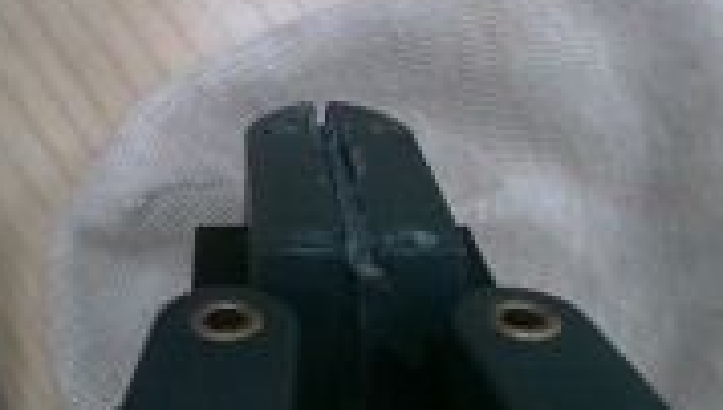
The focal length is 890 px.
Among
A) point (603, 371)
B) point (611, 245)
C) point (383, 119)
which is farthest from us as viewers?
point (611, 245)

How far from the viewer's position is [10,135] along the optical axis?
0.12m

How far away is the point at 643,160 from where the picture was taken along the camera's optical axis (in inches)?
4.77

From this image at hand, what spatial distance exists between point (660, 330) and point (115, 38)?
0.08 meters

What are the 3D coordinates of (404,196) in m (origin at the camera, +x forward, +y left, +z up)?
(0.081, -0.004, 0.001)

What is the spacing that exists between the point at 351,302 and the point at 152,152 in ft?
0.15

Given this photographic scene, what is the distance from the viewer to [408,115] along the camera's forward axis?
110mm

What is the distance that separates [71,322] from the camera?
0.11 meters

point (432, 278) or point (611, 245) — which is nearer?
point (432, 278)

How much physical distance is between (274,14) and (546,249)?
0.05 meters

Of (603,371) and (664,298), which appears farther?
(664,298)

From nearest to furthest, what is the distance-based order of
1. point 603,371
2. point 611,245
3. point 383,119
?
point 603,371
point 383,119
point 611,245

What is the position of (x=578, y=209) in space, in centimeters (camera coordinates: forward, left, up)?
(11.8, -2.7, 0.0)

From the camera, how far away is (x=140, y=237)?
108 millimetres

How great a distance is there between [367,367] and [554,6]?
0.07 meters

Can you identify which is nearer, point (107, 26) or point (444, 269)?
point (444, 269)

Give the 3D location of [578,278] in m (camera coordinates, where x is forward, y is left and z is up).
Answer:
(0.115, -0.026, -0.009)

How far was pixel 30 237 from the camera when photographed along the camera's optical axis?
11.3 cm

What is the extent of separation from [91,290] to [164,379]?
5.4 centimetres

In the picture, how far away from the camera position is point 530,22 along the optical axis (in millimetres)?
122

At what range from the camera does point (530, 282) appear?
114 mm

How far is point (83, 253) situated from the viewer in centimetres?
11.3

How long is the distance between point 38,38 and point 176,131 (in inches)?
1.30
